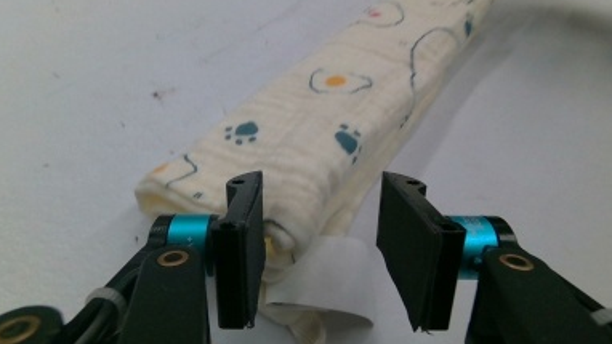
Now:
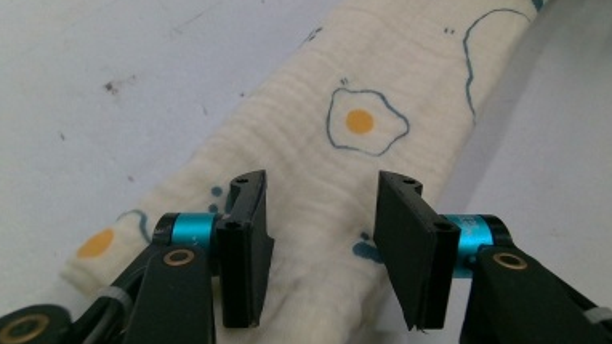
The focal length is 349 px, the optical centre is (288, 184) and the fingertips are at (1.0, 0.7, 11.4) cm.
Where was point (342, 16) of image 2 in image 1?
[321, 49]
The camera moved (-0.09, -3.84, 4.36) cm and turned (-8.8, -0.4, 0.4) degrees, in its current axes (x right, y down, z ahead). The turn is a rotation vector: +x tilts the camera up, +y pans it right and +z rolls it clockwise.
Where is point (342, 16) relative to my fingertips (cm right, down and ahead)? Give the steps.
Same point in image 1: (321, 49)
Lens distortion: small
With the camera's turn undone = (321, 49) rotated by (8.8, 0.4, -0.4) degrees = (325, -17)
Disparity in y = -17 - 16 = -33 px
Pixels from centre = -17 - 184 = -201 px
Depth = (focal length × move down - pixels from centre × move ahead) / disparity = (349 × (-3.84) - (-201) × 4.36) / (-33) = (-1340.16 - (-876.36)) / (-33) = -463.8 / (-33) = 14.1 cm
Right of the camera = (x - centre x) × depth / focal length = (342 - 288) × 14.1 / 349 = 2.2 cm
Down from the camera = (y - centre y) × depth / focal length = (16 - 184) × 14.1 / 349 = -6.8 cm
Offset = (right, down, depth) - fingertips = (2.2, -6.8, 14.1) - (1.0, 0.7, 11.4) = (1.2, -7.5, 2.7) cm
If I closed now, would that point be between the fingertips? no
